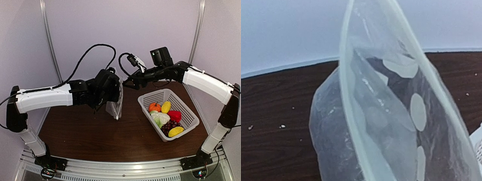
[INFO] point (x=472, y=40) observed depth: 581 mm
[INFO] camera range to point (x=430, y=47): 585 mm
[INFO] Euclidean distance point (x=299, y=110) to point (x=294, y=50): 173 mm
